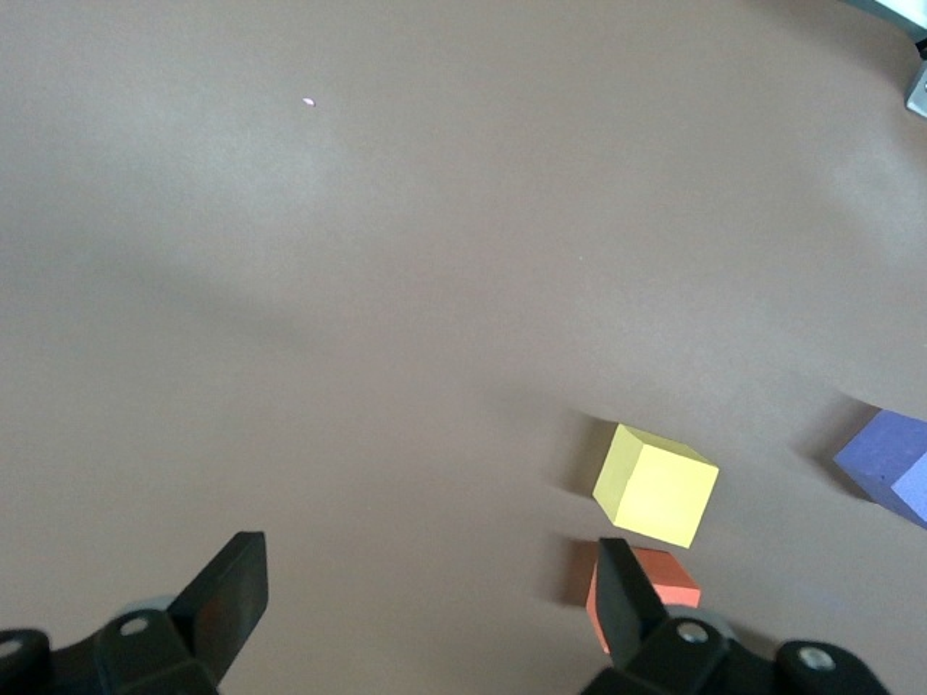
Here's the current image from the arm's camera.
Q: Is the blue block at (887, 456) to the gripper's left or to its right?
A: right
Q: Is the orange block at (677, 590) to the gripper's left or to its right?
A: right
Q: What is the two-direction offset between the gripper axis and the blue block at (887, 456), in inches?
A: right: 13.0 inches, down: 1.5 inches
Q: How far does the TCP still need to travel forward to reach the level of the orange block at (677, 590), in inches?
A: approximately 9.3 inches
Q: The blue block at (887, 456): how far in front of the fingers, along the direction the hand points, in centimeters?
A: approximately 25.9 centimeters
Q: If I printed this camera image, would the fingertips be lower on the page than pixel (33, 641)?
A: no
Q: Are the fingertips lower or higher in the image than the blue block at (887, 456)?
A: lower
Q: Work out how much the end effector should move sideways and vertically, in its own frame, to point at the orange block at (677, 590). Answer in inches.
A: right: 6.4 inches, down: 5.2 inches
